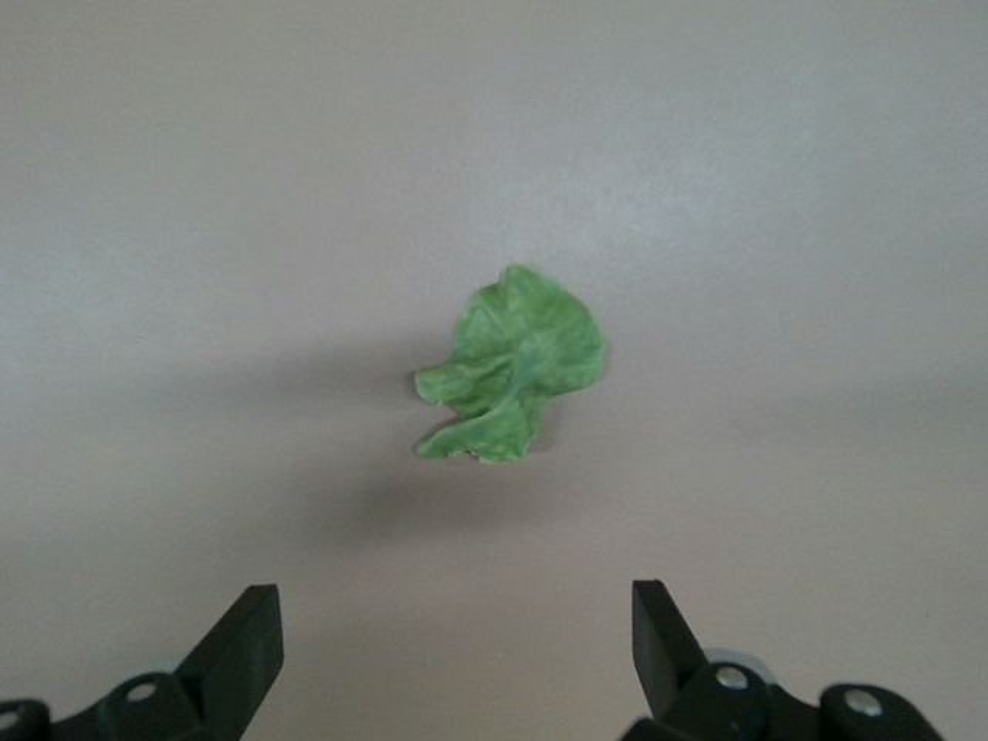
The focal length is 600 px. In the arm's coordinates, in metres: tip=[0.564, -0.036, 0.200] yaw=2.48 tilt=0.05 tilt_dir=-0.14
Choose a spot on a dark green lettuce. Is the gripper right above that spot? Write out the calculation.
Dark green lettuce: at (514, 369)
Going straight down, the gripper lands at: (491, 425)
Offset right in the picture ≈ 0.015 m
Offset up in the picture ≈ 0.034 m
Picture right, in the arm's axes = (cos(yaw), sin(yaw)) = (cos(2.48), sin(2.48)) = (-0.789, 0.614)
Picture up, in the arm's axes = (-sin(yaw), cos(yaw)) = (-0.614, -0.789)
Move = offset right × picture right + offset up × picture up = 0.015 × (-0.789, 0.614) + 0.034 × (-0.614, -0.789) = (-0.033, -0.018) m
Target = tip + move = (0.564, -0.036) + (-0.033, -0.018) = (0.531, -0.054) m
Distance to move = √((-0.033)² + (-0.018)²) = 0.038 m
Lined up (within 0.02 m)? 0.038 ≥ 0.02, so no
